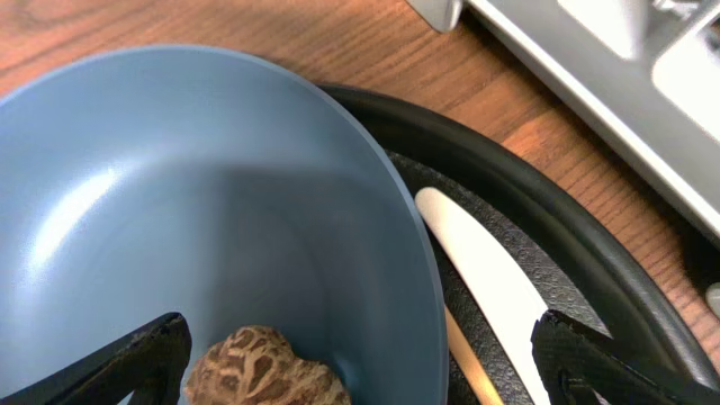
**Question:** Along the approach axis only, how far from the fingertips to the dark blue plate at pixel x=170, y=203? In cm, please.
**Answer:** 8 centimetres forward.

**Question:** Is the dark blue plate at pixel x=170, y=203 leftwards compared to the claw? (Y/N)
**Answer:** Y

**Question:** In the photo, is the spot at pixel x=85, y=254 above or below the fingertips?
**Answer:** Above.

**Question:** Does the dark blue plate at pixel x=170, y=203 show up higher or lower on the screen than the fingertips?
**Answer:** Higher.

